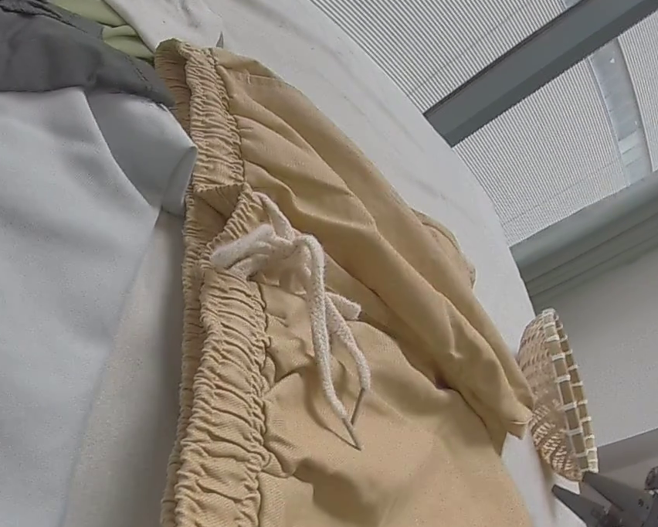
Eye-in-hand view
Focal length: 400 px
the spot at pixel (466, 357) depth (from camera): 0.30 metres
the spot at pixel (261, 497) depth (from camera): 0.11 metres
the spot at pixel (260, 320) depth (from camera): 0.15 metres
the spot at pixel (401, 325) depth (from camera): 0.26 metres
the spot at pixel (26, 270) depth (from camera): 0.10 metres
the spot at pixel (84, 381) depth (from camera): 0.11 metres
